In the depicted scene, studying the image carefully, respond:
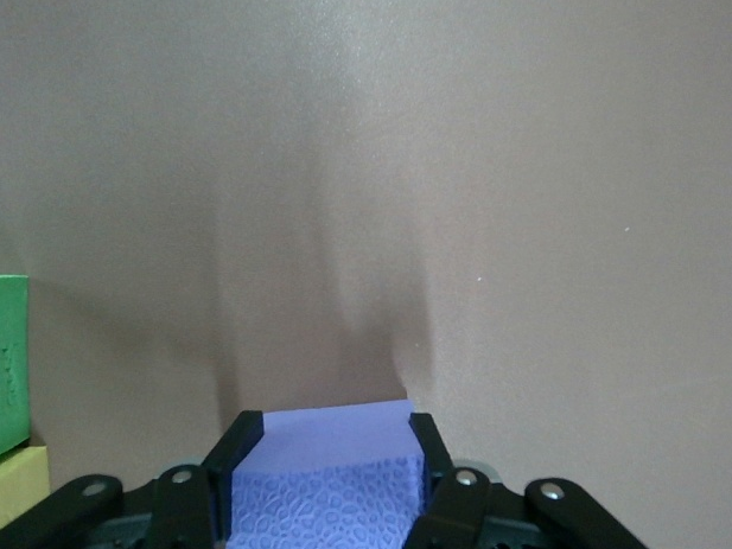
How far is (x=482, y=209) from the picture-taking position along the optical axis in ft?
0.617

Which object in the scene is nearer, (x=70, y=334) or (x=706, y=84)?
(x=70, y=334)

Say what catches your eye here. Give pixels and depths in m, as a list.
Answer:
- purple block (324, 486): 0.122 m

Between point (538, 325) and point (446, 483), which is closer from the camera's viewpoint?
point (446, 483)

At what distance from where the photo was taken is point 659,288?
19.8cm

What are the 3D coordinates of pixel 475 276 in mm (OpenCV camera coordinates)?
(45, 1, 189)

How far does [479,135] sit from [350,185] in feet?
0.187

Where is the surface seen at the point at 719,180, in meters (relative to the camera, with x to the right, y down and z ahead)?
(0.154, -0.041, 0.199)

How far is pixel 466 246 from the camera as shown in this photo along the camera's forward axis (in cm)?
18.8

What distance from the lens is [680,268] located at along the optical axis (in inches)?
7.82

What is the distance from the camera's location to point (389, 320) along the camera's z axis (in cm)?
18.5

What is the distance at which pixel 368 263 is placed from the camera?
18.4cm

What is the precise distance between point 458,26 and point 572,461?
0.188 m

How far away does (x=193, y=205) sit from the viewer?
176 millimetres

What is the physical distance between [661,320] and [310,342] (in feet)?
0.496

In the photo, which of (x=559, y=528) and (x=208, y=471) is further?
(x=208, y=471)

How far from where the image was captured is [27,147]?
0.169 m

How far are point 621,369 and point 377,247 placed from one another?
4.64 inches
